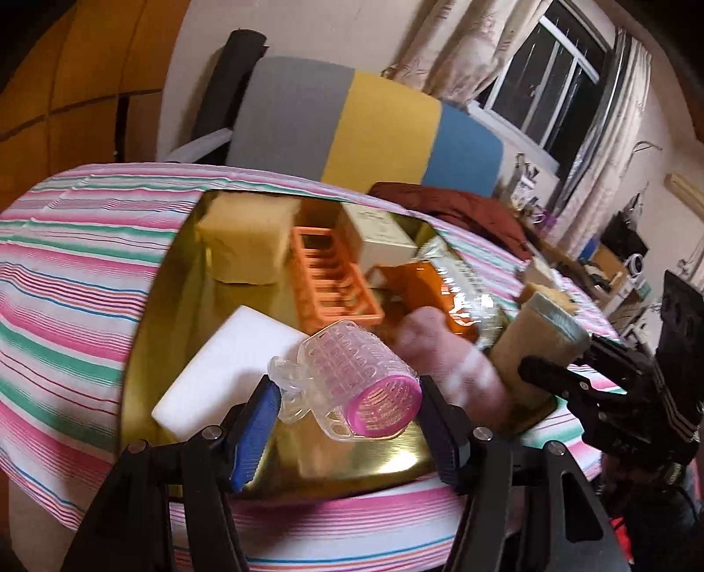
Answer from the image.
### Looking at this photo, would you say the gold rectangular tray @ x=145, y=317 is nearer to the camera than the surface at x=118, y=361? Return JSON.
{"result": true}

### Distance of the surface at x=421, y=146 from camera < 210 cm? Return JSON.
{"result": true}

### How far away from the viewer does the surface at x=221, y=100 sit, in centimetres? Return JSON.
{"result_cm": 74.6}

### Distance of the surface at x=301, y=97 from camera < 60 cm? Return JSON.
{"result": false}

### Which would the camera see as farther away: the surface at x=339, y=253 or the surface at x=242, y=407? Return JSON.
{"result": "surface at x=339, y=253"}

